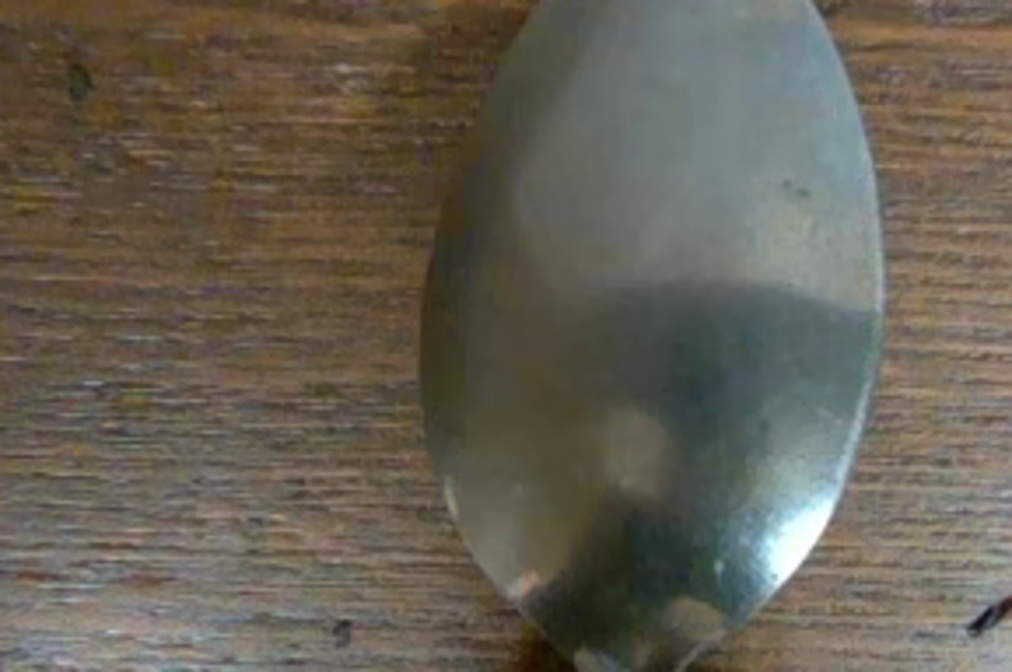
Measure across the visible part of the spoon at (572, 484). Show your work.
True size ≈ 2.7 cm
Edge pixels: (430, 454), (817, 536)
Size in the image = √((817 − 430)² + (536 − 454)²) = 396 px
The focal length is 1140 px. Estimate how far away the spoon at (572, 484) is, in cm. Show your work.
Distance from the camera = focal length × true size ÷ size in the image = 1140 × 2.7 ÷ 396 = 7.8 cm
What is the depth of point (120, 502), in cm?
8.5
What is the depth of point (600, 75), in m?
0.071
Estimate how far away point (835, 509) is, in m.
0.085
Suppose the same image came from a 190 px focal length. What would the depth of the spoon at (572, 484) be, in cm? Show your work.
Distance from the camera = focal length × true size ÷ size in the image = 190 × 2.7 ÷ 396 = 1.3 cm
